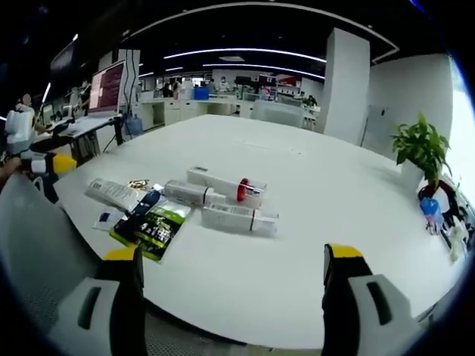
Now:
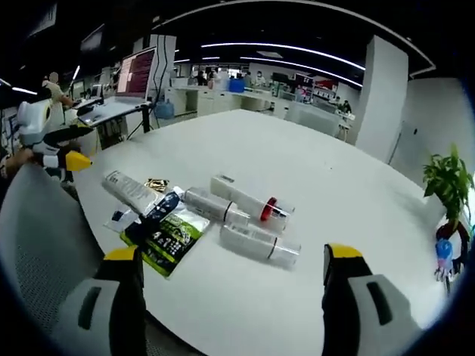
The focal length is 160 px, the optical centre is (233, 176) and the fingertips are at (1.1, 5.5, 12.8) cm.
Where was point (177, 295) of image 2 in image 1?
[169, 278]
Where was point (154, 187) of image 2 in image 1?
[136, 187]
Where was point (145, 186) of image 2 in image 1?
[127, 187]
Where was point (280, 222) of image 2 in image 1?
[256, 199]
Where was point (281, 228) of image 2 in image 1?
[258, 205]
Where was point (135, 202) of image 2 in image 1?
[119, 201]
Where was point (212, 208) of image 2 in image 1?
[191, 194]
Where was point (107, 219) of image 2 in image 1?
[94, 222]
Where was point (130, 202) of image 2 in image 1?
[115, 203]
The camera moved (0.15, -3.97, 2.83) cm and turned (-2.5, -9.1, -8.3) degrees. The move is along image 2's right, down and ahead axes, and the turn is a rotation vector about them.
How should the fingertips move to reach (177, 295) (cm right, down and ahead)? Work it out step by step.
In image 1: (169, 278)
Lens distortion: too large to triangulate
Estimated depth: about 14.9 cm
Right of the camera: about -7.0 cm
Down from the camera: about 14.9 cm
From the fingertips = (right, down, depth) - fingertips = (-7.0, 14.9, 14.9) - (1.1, 5.5, 12.8) = (-8.1, 9.4, 2.1) cm
Would closing now pinch that exact spot? no
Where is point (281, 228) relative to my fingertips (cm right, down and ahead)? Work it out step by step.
In image 1: (258, 205)
Lens distortion: too large to triangulate
Estimated depth: about 25.5 cm
Right of the camera: about 8.2 cm
Down from the camera: about 8.9 cm
From the fingertips = (right, down, depth) - fingertips = (8.2, 8.9, 25.5) - (1.1, 5.5, 12.8) = (7.1, 3.4, 12.7) cm
Would closing now pinch that exact spot? no
